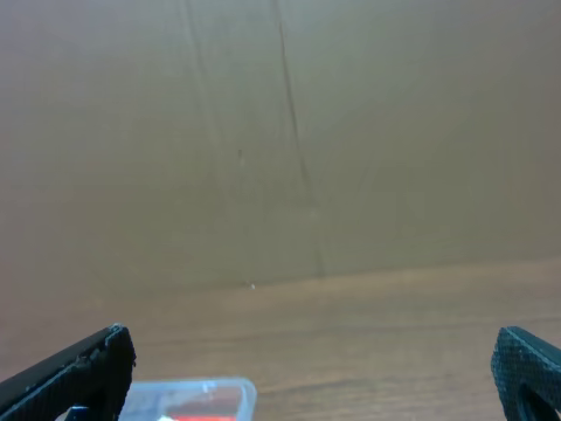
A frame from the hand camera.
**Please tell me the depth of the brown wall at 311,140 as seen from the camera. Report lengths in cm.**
60.7 cm

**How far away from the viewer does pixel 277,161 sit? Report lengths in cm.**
62.9 cm

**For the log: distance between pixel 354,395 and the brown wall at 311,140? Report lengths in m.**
0.374 m

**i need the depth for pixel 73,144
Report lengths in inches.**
27.5 in

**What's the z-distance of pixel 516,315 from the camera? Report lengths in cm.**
45.6 cm

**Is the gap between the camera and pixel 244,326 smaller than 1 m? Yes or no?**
yes

